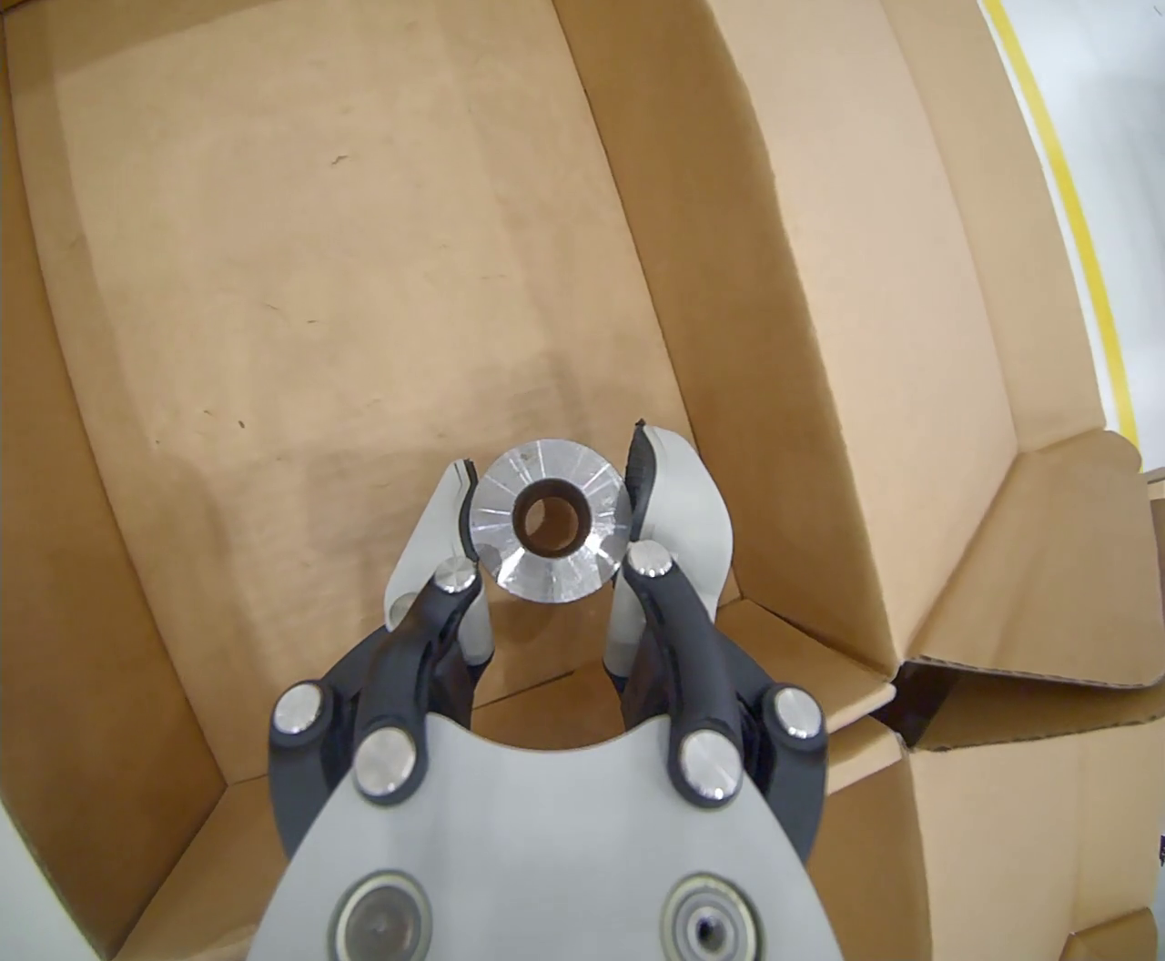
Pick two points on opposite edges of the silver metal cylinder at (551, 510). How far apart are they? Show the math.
Physical size ≈ 4.1 cm
Edge pixels: (536, 601), (563, 439)
Size in pixels = √((563 − 536)² + (601 − 439)²) = 164 px
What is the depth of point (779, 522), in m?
0.135
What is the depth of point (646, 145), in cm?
13.6
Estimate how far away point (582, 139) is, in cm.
15.9
